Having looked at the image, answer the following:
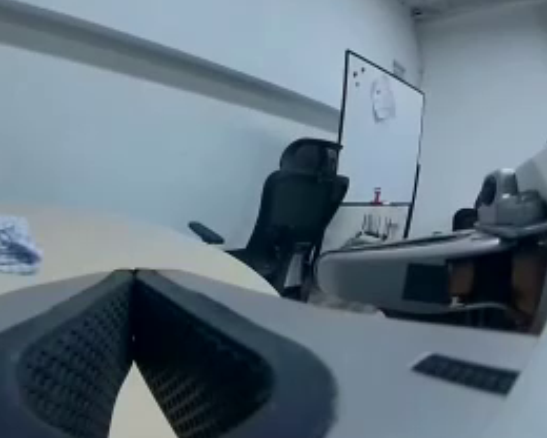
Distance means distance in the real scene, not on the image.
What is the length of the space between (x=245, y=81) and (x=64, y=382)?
77.44 inches

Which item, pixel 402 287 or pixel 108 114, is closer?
pixel 402 287

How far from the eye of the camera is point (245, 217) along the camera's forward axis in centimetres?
217.7

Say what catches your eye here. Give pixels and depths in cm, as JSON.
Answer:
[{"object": "whiteboard", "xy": [383, 133], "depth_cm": 221.8}]

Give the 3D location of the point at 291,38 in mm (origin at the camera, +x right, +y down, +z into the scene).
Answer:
(186, -1128, 1938)

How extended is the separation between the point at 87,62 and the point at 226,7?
0.830 meters

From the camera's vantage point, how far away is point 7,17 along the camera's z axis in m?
0.767

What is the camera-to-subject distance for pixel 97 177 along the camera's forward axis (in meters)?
1.305

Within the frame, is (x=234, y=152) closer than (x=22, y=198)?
No

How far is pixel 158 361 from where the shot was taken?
0.104 meters

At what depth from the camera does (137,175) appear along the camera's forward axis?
147.1cm

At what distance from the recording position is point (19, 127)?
961 millimetres

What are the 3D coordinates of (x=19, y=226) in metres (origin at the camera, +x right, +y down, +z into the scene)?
(-0.461, 0.045, 0.488)

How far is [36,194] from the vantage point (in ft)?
3.609

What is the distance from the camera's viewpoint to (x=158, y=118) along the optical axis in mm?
1482

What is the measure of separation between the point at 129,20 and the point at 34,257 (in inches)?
43.45

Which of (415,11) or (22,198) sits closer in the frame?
(22,198)

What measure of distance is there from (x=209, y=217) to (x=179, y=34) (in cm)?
106.4
